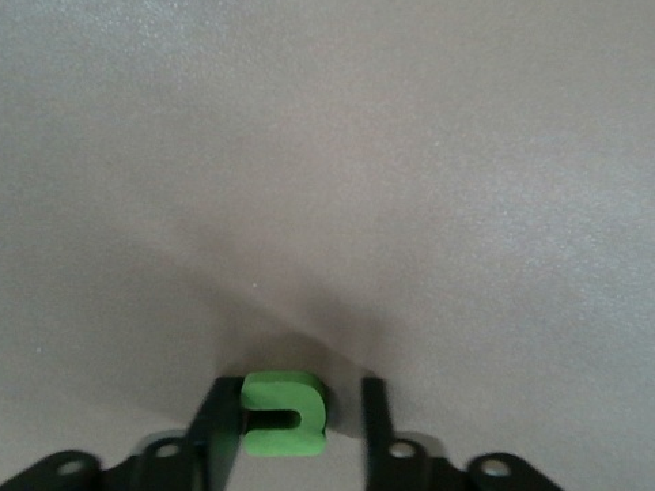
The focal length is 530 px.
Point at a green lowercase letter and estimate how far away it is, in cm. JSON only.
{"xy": [286, 410], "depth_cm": 15.3}
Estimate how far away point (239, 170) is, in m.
0.144
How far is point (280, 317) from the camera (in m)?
0.151
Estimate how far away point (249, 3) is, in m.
0.137
